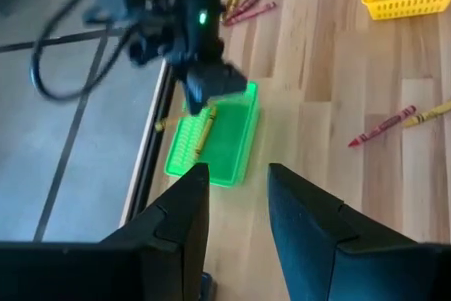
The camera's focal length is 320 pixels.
[request] Which sideways direction, left or right, would bring the gripper nearer to the pink-red crayon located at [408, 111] as the camera sees it?
(A) left (B) right
[reply] (B) right
[request] To slide the pink-red crayon toward the centre of the photo, which side of it should I push, right or left?
(A) left (B) right
[reply] (B) right
